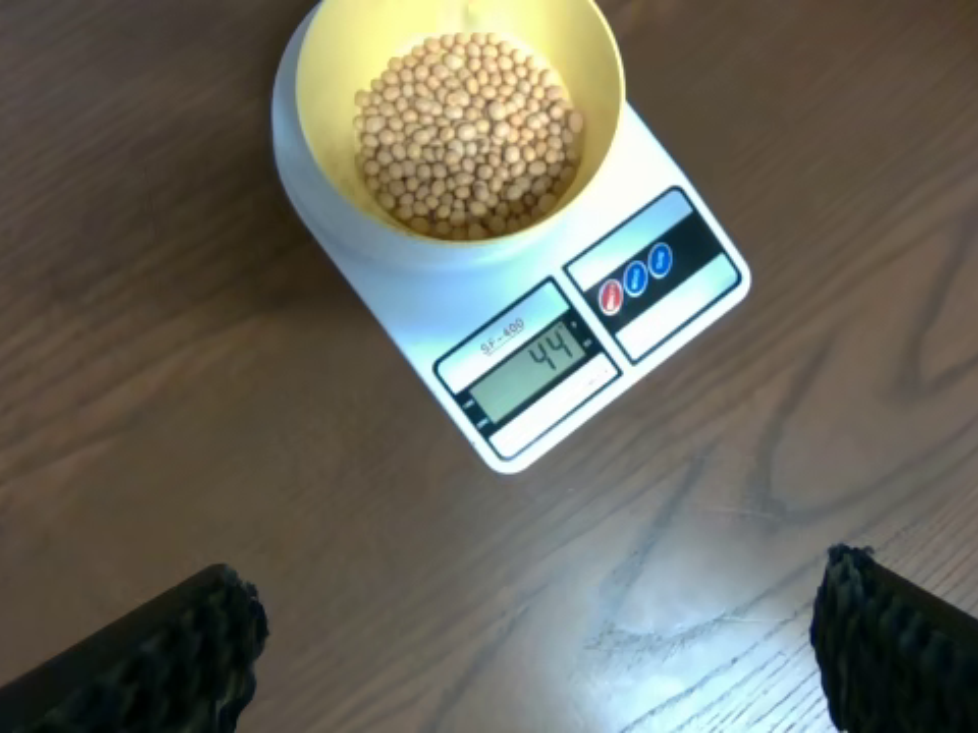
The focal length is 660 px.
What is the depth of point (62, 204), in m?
0.31
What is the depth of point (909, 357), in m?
0.33
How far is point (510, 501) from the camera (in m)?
0.31
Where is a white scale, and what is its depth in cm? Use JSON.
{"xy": [530, 328], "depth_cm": 29.6}
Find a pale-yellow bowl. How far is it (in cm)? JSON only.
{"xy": [363, 31], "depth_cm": 25.9}
